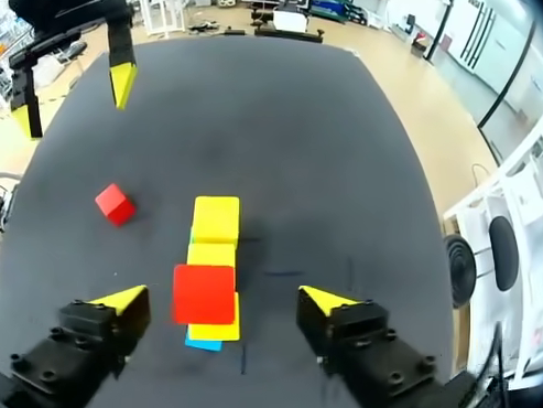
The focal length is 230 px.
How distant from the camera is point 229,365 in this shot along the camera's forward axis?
0.590 ft

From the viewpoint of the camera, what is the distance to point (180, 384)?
16.1cm

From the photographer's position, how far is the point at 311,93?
0.370 meters

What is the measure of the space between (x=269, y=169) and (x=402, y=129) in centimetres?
28.3

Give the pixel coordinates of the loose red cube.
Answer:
[116,202]

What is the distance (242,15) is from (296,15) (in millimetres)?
1022

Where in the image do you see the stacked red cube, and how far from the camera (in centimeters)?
[204,293], 10.1 centimeters

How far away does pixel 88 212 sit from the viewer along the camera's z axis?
22.1 centimetres

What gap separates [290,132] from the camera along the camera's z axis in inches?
12.51

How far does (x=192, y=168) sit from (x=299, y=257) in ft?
0.534

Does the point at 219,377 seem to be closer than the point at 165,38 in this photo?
Yes

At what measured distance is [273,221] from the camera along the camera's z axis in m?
0.255

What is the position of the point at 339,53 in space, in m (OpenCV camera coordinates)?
(0.186, -0.370, 0.477)

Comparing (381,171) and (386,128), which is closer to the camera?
(381,171)

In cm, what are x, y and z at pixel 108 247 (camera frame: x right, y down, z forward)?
(-17.8, 4.9, 20.8)

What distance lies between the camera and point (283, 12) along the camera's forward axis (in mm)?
1623

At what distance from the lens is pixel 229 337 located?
119 mm

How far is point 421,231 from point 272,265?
0.220 m

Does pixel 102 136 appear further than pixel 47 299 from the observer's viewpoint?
Yes
